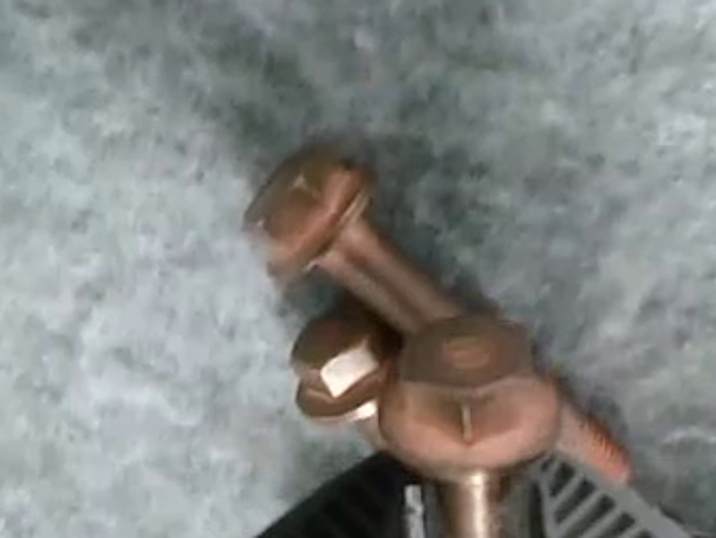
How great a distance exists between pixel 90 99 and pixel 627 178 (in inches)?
3.05

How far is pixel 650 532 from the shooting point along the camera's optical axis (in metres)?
0.10

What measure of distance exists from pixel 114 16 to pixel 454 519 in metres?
0.08

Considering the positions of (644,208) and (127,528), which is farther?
(127,528)

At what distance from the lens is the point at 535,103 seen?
0.432 feet

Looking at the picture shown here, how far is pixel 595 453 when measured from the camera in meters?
0.15

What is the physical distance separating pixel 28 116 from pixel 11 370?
48mm

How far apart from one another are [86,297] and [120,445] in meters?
0.03

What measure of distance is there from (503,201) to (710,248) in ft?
0.10

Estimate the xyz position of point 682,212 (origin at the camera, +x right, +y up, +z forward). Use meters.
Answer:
(0.046, 0.008, 0.134)

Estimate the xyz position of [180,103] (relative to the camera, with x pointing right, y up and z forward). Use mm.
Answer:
(-25, 23, 143)

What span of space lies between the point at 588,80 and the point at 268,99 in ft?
0.15

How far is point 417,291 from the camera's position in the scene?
0.14m

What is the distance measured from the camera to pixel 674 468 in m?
0.16

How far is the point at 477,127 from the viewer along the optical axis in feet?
0.44

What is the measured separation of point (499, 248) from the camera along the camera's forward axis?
14.3 cm

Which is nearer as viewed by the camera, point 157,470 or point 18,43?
point 18,43

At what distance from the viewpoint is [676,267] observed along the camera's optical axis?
0.455 feet

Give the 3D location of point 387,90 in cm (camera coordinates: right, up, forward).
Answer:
(0.4, 2.5, 13.5)

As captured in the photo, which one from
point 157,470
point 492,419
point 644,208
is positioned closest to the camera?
point 492,419

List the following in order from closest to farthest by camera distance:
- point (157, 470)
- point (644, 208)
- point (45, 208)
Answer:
point (644, 208) → point (45, 208) → point (157, 470)

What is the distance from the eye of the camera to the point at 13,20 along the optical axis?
14.3 cm

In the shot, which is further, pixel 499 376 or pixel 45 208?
pixel 45 208
